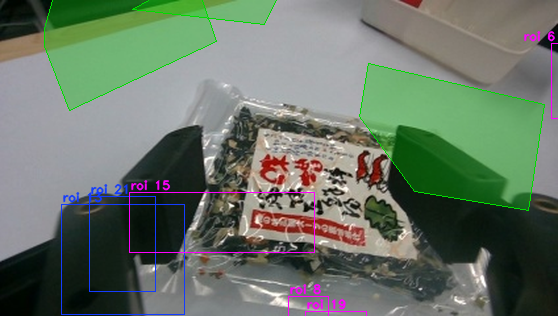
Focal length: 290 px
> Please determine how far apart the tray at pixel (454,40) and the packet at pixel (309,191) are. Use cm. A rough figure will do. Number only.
30
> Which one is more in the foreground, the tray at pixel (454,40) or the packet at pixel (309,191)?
packet
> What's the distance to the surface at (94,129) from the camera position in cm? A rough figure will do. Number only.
24
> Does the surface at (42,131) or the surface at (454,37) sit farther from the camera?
surface at (454,37)
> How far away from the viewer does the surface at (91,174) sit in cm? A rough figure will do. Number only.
21
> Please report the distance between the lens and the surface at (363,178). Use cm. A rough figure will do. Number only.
22
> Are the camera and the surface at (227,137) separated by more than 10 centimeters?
Yes
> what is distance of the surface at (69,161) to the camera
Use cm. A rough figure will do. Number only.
21
